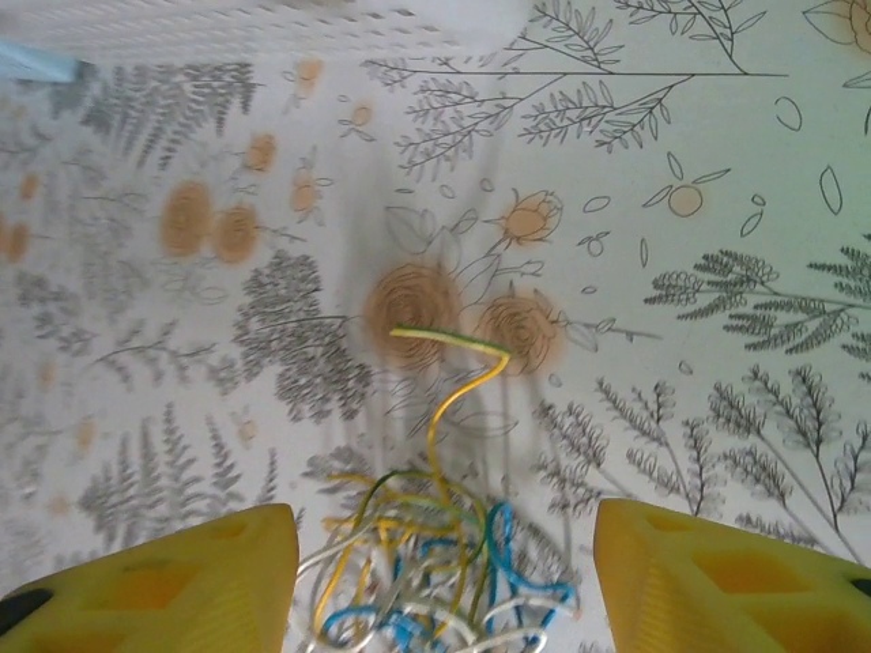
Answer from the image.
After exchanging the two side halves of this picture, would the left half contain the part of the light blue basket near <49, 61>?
no
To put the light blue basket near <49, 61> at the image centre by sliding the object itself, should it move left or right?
right
